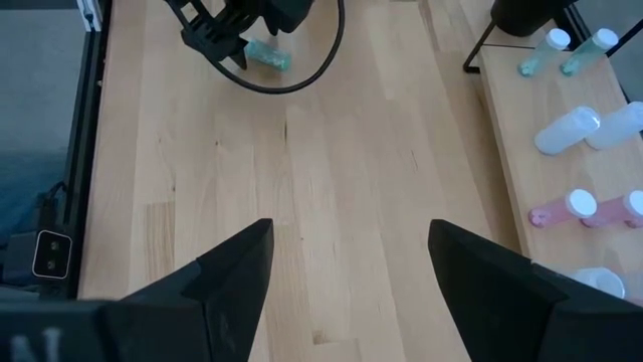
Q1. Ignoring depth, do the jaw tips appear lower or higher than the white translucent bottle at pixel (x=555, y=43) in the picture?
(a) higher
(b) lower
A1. b

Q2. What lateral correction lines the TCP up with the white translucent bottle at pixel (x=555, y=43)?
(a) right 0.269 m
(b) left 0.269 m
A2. a

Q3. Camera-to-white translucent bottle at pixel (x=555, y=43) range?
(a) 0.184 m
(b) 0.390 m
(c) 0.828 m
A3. b

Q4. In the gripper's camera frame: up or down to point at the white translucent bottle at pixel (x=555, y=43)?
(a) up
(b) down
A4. a

